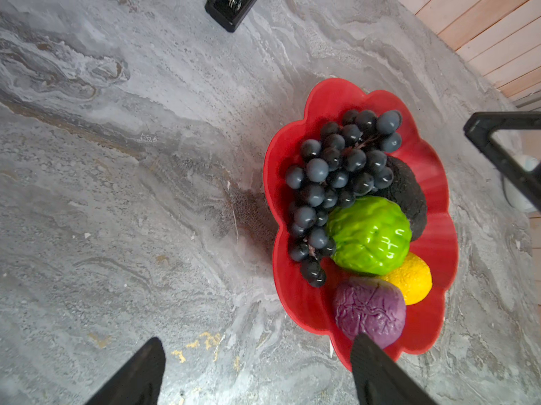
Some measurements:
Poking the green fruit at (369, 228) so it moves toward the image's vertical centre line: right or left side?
right
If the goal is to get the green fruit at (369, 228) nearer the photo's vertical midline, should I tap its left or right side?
right
